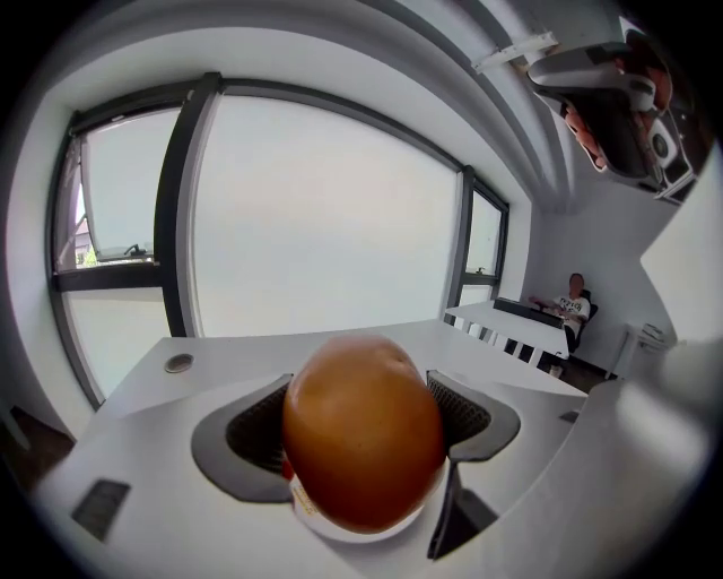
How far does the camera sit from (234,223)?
55.5cm

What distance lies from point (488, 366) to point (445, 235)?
1011 millimetres

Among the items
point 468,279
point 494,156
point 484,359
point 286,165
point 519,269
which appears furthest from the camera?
point 519,269

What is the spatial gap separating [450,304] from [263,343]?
4.380ft

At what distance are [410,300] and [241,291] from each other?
0.960 m

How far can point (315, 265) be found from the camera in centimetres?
76.0

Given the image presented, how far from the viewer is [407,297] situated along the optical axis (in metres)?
1.097

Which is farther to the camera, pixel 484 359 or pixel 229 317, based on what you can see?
pixel 229 317

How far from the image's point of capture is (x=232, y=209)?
0.537m

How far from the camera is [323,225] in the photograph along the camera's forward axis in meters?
0.733

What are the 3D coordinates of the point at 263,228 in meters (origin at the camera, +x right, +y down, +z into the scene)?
(-0.407, -0.257, 0.618)

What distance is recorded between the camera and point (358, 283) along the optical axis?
893 mm

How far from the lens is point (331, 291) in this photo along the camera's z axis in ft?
2.717

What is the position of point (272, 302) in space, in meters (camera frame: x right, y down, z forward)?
(-0.401, 0.047, 0.702)

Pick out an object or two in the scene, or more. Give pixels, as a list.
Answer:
- white plate (340, 530)
- orange (362, 447)

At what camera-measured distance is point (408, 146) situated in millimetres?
829

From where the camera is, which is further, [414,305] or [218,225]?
[414,305]

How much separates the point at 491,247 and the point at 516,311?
0.932m
